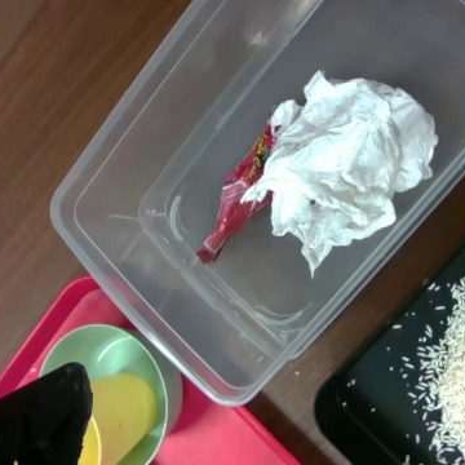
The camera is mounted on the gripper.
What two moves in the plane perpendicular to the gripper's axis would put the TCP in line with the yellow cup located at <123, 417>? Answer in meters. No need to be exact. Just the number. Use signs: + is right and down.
(-0.12, 0.17)

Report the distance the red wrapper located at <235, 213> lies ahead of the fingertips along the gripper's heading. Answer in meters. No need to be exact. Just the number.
0.23

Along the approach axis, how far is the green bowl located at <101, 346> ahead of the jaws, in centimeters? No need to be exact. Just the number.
20

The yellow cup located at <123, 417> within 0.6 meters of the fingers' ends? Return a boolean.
True

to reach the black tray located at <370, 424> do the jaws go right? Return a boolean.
True

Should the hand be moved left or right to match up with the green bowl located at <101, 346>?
left

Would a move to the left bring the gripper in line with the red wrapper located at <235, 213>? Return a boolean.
True

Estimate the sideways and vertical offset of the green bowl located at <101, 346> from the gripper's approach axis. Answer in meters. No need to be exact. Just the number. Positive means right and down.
(-0.16, 0.16)

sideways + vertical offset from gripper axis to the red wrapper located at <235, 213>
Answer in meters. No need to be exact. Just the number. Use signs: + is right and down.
(-0.04, 0.05)

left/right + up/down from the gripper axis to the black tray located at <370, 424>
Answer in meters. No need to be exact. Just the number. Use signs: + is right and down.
(0.06, 0.19)

